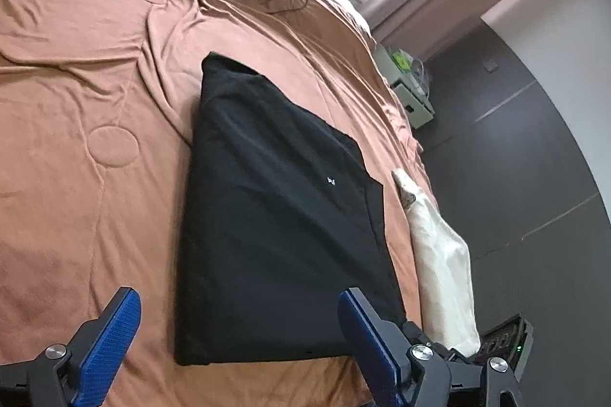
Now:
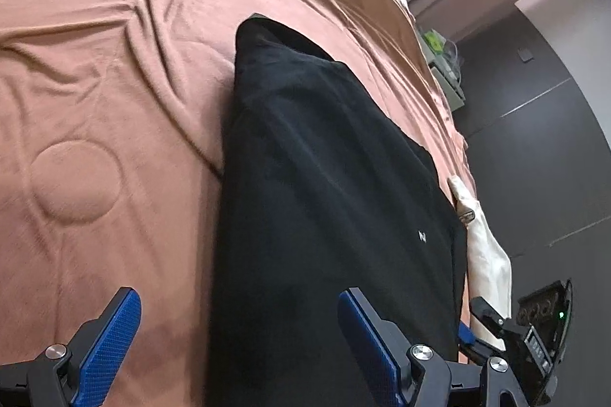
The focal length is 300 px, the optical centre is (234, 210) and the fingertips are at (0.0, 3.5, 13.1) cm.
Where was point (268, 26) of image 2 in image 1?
[219, 59]
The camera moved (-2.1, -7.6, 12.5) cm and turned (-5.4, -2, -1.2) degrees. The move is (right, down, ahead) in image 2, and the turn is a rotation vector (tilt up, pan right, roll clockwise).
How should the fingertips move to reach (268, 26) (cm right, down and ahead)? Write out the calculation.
In image 1: (219, 59)
Lens distortion: too large to triangulate
Depth by eye: about 23.7 cm
Right of the camera: about 3.2 cm
Down from the camera: about -16.8 cm
Offset = (right, down, depth) - fingertips = (3.2, -16.8, 23.7) - (0.0, 3.5, 13.1) = (3.2, -20.3, 10.6) cm
Would the fingertips close on that exact spot? no
